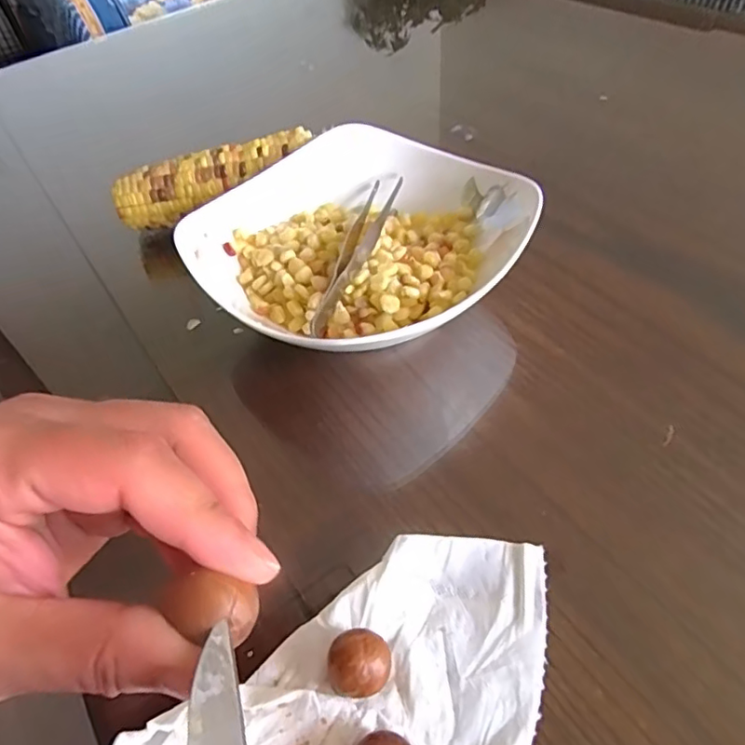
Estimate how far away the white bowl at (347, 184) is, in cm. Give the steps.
Edges: (240, 323), (498, 167)
Physical size ≈ 18.0 cm
Apparent size = √((498 − 240)² + (323 − 167)²) = 301 px
Focal length ≈ 570 px
Distance from the camera = focal length × physical size ÷ apparent size = 570 × 18.0 ÷ 301 = 34.1 cm
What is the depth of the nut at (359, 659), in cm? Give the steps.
Edges: (359, 628), (359, 698)
Physical size ≈ 2.6 cm
Apparent size = 698 − 628 = 70 px
Distance from the camera = focal length × physical size ÷ apparent size = 570 × 2.6 ÷ 70 = 21.2 cm
